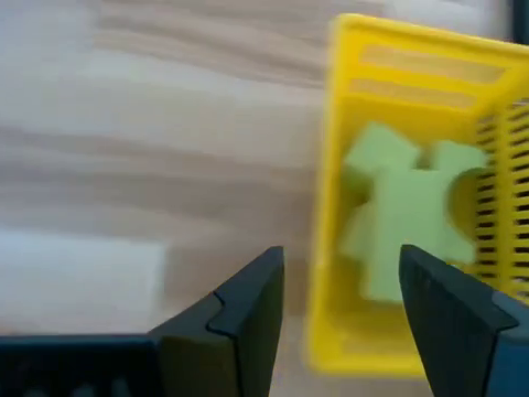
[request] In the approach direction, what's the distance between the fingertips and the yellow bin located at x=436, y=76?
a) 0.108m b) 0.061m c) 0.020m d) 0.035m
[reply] a
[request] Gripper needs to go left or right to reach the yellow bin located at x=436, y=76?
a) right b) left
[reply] a
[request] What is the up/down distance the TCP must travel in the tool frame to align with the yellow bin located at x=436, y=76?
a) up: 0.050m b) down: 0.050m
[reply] a
